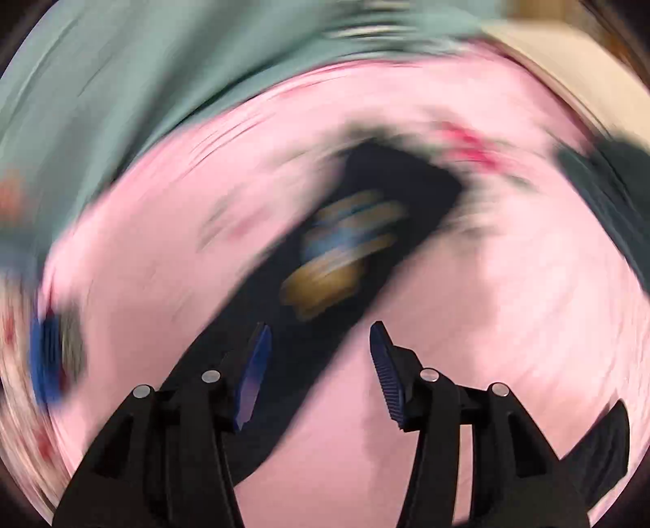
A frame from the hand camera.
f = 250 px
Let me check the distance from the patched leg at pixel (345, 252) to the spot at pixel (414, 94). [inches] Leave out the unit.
9.7
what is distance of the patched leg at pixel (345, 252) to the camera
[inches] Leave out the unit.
8.5
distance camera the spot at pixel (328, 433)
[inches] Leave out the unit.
6.6
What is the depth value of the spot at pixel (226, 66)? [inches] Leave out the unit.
10.0
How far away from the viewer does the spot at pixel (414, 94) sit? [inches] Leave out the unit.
10.2
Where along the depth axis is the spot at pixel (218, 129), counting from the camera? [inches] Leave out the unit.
11.9
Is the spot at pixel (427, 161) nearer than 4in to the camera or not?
No.
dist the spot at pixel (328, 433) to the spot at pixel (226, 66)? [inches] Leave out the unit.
17.9
